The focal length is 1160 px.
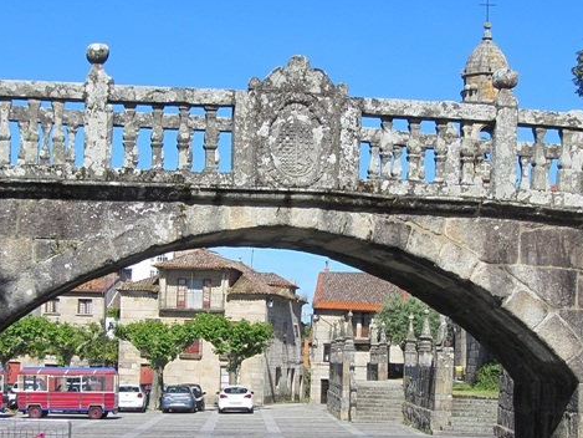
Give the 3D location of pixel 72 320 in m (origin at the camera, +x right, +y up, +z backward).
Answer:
(-12.72, -5.88, -67.25)

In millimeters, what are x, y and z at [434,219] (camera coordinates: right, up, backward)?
(1317, -7, -10750)

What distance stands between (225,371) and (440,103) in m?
54.1

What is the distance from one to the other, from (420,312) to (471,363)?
1276 centimetres

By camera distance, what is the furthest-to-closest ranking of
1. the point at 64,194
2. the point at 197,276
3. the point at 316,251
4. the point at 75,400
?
the point at 197,276
the point at 75,400
the point at 316,251
the point at 64,194

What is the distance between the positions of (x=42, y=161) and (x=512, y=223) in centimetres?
434

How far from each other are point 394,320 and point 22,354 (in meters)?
21.6

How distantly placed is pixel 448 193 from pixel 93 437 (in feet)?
82.9

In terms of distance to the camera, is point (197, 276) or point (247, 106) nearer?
point (247, 106)

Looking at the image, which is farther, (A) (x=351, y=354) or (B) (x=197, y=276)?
(B) (x=197, y=276)

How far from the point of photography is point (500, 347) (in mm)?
12200

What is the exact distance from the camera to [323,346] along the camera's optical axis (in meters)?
76.4

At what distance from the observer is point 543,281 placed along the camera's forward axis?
35.8 ft

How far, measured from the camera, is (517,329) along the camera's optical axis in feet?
36.3

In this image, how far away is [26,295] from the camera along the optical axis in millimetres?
9962

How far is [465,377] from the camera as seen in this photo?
53.9m

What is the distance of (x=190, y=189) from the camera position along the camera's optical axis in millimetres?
10297

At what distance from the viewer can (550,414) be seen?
11.5 metres

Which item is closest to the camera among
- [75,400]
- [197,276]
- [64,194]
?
[64,194]

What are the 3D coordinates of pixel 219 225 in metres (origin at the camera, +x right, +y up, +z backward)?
(-0.64, -0.06, -10.39)

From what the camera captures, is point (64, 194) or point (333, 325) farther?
point (333, 325)

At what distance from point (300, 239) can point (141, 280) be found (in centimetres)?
5777

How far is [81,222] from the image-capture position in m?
10.2
